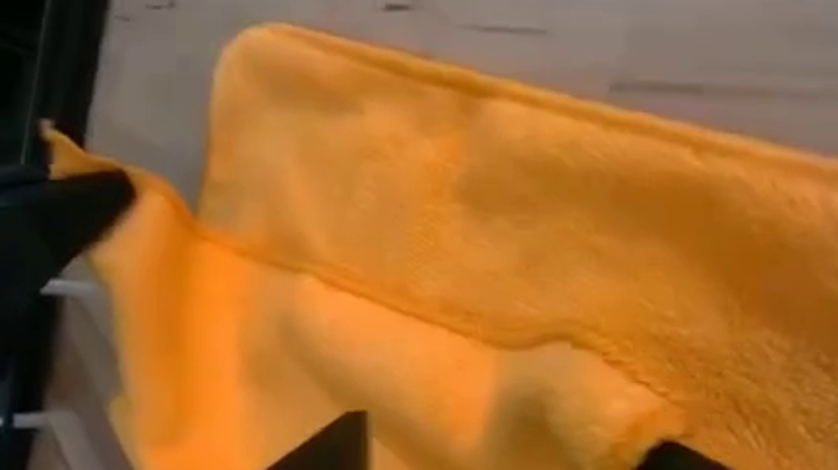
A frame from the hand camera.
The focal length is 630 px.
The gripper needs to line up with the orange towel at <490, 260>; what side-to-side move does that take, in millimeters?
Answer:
5 right
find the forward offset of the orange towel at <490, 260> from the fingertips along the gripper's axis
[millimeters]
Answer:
55
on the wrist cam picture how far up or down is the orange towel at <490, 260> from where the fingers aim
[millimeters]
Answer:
17 up
